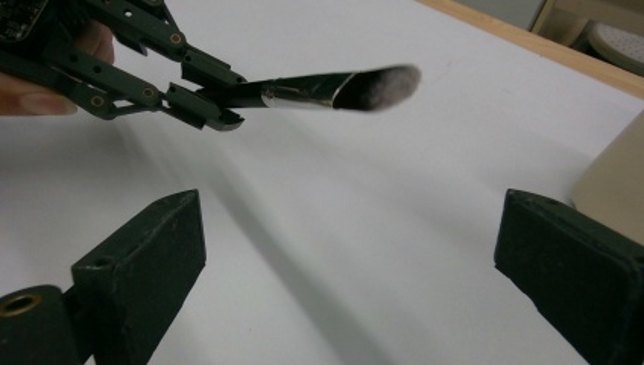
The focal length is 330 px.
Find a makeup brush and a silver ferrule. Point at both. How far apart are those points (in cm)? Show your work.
Makeup brush: pixel (369, 90), depth: about 10.4 cm
Silver ferrule: pixel (307, 92), depth: about 12.1 cm
Offset in the image plane: about 2.1 cm
Depth offset = 12.1 - 10.4 = 1.7 cm
Total distance = sqrt(offset in the image plane^2 + depth offset^2) = sqrt(2.1^2 + 1.7^2) = 2.7 cm
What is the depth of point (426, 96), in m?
0.300
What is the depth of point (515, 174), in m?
0.240
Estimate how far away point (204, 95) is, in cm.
18.6
